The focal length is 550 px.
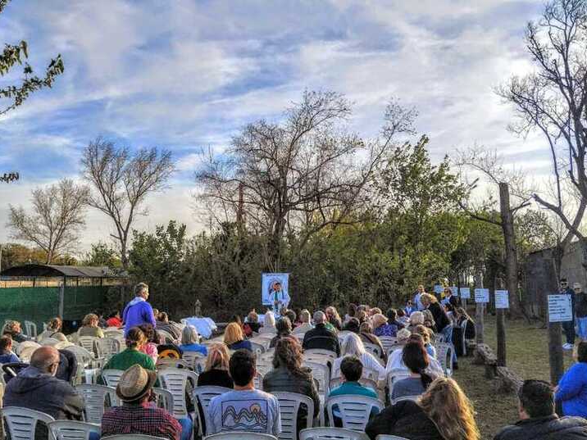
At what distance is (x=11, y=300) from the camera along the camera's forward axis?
17235mm

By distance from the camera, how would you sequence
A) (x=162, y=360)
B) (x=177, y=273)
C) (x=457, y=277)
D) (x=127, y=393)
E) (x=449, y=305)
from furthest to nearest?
(x=457, y=277) → (x=177, y=273) → (x=449, y=305) → (x=162, y=360) → (x=127, y=393)

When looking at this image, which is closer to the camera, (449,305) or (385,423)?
(385,423)

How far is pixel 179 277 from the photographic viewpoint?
21.7m

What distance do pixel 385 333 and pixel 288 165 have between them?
43.0 feet

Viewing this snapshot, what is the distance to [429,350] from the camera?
6703 mm

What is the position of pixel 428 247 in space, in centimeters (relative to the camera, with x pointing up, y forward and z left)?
(-105, 2064, -508)

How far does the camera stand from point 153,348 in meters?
6.80

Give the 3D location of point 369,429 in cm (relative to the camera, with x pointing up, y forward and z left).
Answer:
(-133, 348, -48)

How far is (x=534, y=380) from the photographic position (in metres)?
3.33

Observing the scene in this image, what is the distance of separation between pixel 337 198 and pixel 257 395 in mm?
17843

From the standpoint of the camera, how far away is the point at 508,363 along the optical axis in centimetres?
1145

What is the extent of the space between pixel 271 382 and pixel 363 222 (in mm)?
16647

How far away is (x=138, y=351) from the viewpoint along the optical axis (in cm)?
552

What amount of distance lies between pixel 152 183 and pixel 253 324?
29.1 m

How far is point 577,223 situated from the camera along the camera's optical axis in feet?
61.6

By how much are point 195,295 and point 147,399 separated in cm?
1828

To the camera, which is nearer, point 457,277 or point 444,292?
point 444,292

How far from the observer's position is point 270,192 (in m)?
21.7

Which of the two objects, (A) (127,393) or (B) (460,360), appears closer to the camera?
(A) (127,393)

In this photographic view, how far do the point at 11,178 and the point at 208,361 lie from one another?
6.42 metres

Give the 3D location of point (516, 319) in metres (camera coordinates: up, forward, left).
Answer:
(-4.14, 22.84, -9.29)

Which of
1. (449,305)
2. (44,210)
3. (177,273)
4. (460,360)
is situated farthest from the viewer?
(44,210)
